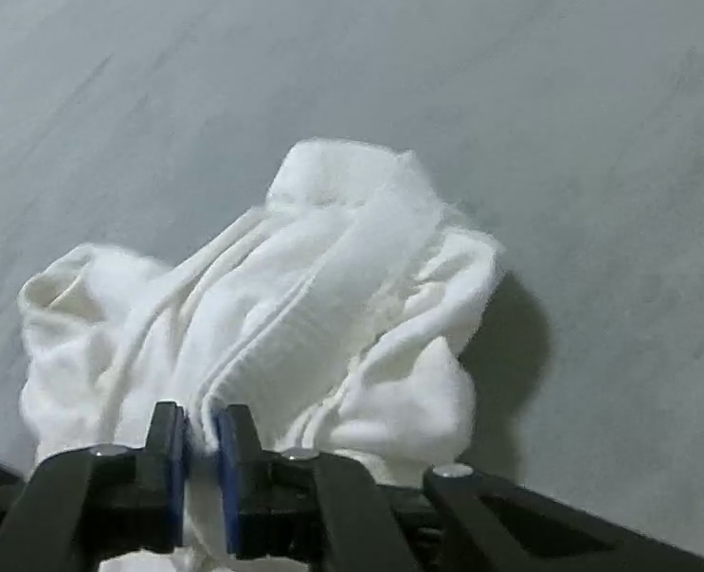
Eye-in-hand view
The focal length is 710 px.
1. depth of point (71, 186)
17.3 inches
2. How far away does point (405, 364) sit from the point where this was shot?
6.9 inches
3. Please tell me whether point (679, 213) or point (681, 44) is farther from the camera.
point (681, 44)
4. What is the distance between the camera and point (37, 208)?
17.5 inches
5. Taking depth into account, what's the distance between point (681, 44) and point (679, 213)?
3.8 inches
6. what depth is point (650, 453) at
7.6 inches
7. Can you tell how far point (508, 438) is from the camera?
8.5 inches
